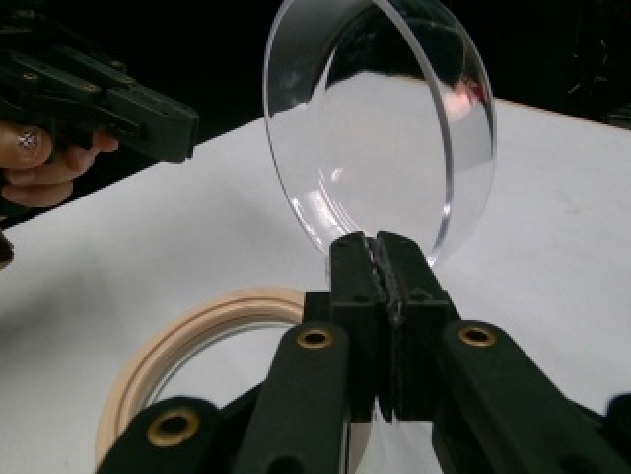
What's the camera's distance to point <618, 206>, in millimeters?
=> 282mm
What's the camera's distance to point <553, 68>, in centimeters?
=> 155.1cm
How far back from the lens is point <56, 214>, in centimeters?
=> 42.7cm
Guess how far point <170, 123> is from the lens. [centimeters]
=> 19.7cm
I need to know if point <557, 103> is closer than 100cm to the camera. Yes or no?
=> No
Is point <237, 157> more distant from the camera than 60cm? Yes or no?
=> No
